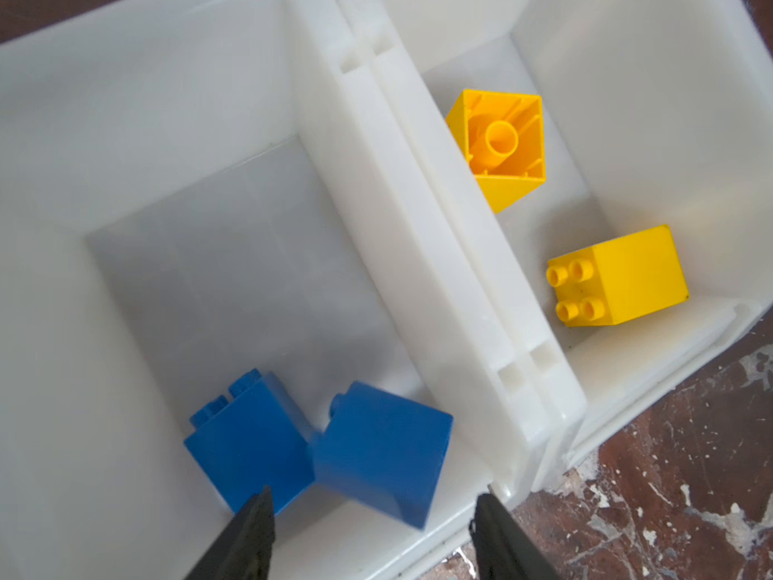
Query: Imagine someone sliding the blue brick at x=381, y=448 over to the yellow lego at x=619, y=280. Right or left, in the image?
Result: right
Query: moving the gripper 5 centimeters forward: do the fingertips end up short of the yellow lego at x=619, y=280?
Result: Yes
